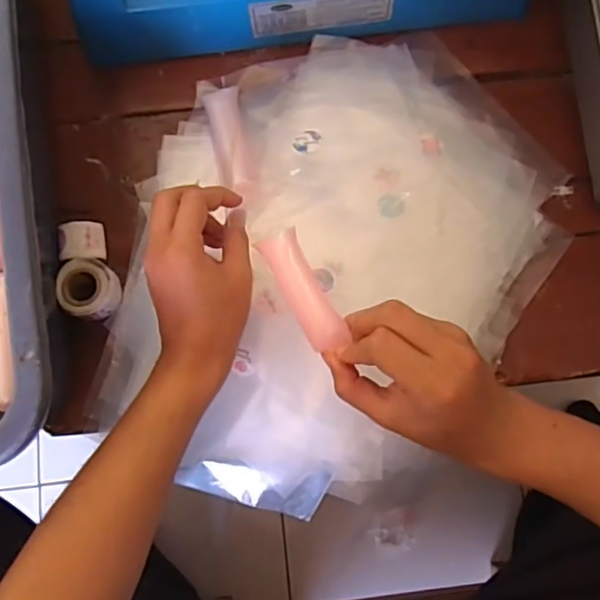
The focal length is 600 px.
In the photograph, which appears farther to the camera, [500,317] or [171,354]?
[500,317]

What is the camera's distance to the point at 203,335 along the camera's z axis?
0.403 metres

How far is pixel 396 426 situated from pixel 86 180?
356 millimetres

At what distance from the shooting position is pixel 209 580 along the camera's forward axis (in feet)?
2.510

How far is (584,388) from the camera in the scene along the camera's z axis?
2.504 feet

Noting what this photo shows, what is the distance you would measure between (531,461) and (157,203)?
0.294 m

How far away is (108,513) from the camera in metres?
0.358

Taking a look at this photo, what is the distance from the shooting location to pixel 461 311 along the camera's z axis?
488 mm

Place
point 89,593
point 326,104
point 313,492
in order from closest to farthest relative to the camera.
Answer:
point 89,593, point 313,492, point 326,104

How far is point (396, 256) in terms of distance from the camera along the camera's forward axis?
487 millimetres

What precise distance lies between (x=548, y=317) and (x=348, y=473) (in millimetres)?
211

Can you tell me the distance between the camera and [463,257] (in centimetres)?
49.0

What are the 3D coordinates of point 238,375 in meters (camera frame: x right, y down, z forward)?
(-0.048, 0.059, 0.468)

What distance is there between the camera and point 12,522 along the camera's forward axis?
441 millimetres

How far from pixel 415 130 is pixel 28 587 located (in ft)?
1.414

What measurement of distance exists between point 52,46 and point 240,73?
18.1 cm

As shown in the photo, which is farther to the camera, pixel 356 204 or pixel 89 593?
pixel 356 204

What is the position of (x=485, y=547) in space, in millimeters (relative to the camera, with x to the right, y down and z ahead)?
(227, 302, 732)

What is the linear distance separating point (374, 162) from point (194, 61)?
8.13 inches

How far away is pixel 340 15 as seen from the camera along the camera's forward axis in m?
0.530

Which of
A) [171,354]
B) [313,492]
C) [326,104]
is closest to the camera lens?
[171,354]

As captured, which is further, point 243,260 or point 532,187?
point 532,187

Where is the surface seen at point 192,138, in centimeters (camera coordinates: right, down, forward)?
(-9.7, -14.5, 53.8)
